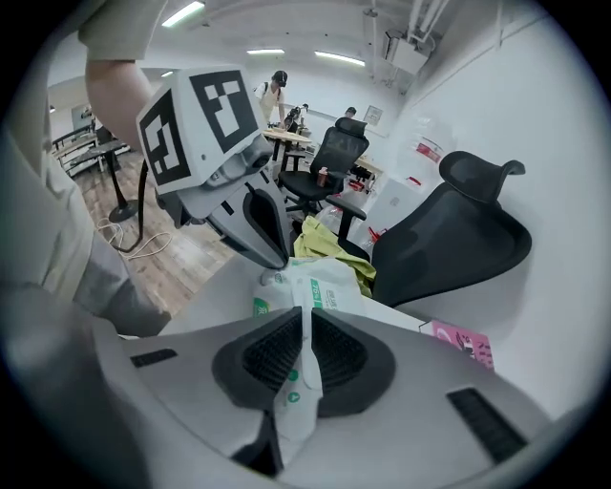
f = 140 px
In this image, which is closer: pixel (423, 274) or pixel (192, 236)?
pixel (423, 274)

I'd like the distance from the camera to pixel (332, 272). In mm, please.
177 millimetres

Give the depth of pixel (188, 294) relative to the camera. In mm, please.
821 millimetres

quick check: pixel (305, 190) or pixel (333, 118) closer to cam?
pixel (305, 190)

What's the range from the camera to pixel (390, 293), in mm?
471 millimetres

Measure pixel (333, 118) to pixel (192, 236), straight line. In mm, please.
5819 millimetres

